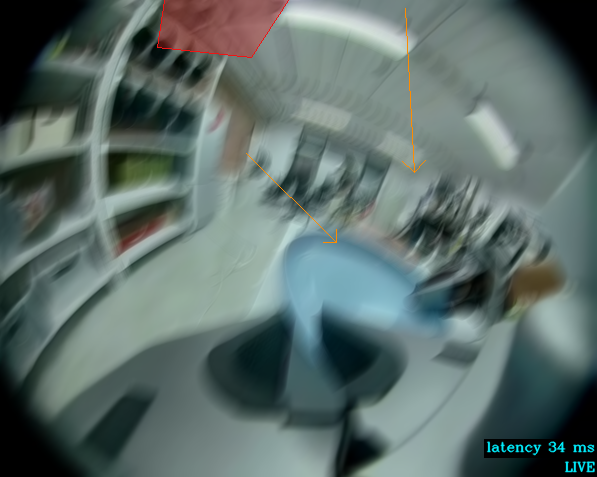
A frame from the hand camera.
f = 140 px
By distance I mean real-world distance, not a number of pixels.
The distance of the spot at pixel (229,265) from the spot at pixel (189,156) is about 4.1 ft.
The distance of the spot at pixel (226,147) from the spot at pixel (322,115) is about 7.6 ft.
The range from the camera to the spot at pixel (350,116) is 9.5 ft.
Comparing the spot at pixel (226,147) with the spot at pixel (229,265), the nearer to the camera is the spot at pixel (229,265).
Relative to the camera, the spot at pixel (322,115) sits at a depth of 8.7 ft.
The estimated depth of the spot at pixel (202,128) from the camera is 3.6 ft.
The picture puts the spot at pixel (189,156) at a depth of 3.7 ft.
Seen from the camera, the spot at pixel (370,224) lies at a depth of 16.5 ft.
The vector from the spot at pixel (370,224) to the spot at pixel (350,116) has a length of 12.0 ft.
